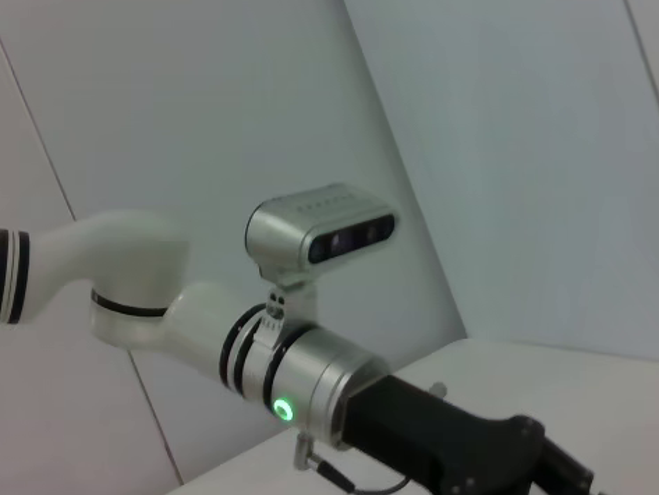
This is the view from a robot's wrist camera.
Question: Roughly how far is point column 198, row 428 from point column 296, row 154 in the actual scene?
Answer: 35.2 cm or so.

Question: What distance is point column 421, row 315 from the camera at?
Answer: That's 113.0 cm.

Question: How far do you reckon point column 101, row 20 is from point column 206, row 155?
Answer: Close to 19.1 cm.

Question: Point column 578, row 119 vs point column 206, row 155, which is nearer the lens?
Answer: Point column 578, row 119 is the nearer one.

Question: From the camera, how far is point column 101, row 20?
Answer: I'd estimate 95.1 cm.

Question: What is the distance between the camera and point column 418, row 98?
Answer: Roughly 100.5 cm.

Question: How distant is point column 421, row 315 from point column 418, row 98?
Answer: Around 29.9 cm, point to point.

